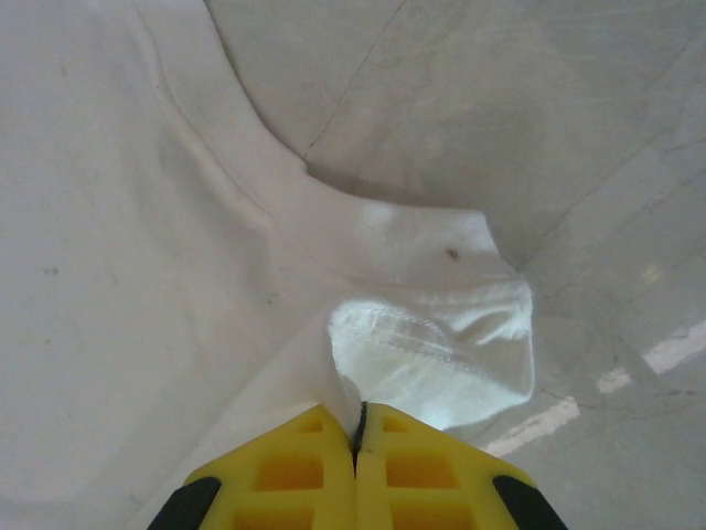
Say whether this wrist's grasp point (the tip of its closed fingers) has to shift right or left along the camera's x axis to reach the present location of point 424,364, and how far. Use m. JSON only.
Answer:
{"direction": "right", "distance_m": 0.020}

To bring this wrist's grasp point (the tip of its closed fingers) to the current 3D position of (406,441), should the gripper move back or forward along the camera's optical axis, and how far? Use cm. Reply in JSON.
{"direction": "back", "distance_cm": 1.9}

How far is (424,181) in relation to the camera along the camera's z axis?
0.135 meters

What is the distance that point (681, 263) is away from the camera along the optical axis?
121 mm

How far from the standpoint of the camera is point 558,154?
4.81 inches

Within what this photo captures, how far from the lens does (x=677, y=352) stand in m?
0.127

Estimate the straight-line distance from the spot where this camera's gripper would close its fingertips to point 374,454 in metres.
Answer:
0.024

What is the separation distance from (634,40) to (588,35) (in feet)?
0.036

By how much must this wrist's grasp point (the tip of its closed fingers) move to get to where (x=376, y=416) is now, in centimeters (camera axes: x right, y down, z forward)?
(0.4, -0.6, -0.9)

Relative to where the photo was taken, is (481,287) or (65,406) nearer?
(481,287)

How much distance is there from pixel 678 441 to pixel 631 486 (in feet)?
0.072

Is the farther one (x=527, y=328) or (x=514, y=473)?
(x=527, y=328)

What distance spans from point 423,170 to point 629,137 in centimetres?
5.6

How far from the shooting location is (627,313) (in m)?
0.128

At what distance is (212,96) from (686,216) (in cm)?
14.9

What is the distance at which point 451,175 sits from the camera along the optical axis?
13.2 centimetres

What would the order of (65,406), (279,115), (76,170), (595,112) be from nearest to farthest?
(595,112) → (279,115) → (76,170) → (65,406)

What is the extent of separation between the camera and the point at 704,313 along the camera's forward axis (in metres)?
0.122

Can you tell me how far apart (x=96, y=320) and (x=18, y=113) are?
90 mm

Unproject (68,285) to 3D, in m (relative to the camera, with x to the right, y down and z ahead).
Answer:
(-0.122, 0.008, 0.189)

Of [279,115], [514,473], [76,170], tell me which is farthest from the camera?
[76,170]

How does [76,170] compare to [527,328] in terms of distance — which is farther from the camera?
[76,170]

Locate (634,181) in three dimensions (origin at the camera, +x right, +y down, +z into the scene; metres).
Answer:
(0.079, -0.023, 0.119)

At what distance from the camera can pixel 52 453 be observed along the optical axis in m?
0.223

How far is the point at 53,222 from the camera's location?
0.596ft

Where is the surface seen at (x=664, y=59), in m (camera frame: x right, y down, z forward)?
(0.081, -0.053, 0.110)
